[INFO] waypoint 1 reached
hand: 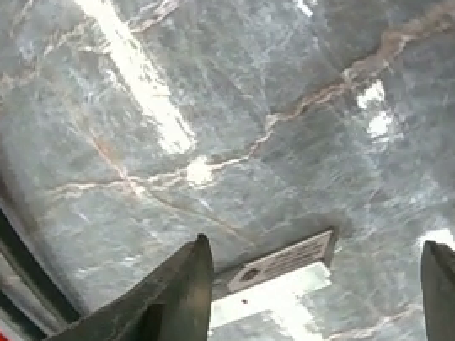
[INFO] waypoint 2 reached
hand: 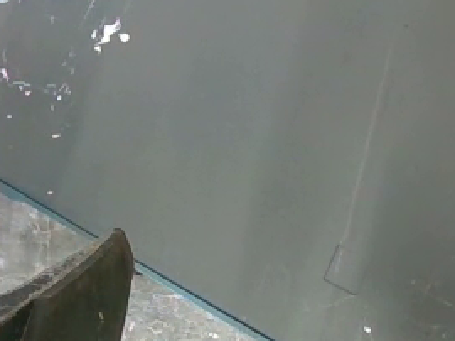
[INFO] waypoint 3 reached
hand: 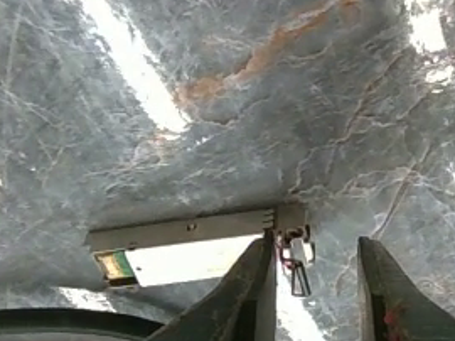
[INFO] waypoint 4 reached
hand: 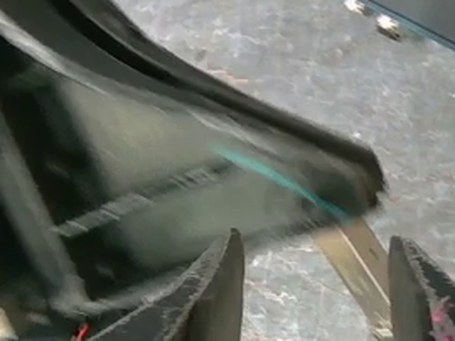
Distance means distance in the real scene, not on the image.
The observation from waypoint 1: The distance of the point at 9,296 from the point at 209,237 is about 9.2 cm.
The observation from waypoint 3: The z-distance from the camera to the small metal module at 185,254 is 16.5 cm.
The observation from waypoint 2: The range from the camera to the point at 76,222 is 28.1 cm.
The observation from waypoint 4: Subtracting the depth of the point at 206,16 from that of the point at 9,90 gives -32.1 cm.
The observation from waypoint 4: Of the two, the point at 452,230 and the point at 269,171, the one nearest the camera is the point at 269,171.
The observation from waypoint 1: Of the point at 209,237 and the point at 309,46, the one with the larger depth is the point at 209,237.
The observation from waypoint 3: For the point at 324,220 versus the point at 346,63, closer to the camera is the point at 346,63.
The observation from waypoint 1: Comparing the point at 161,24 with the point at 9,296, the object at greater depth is the point at 9,296.
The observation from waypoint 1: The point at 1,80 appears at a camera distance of 18.3 cm.
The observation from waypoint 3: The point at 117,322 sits 18.3 cm from the camera.
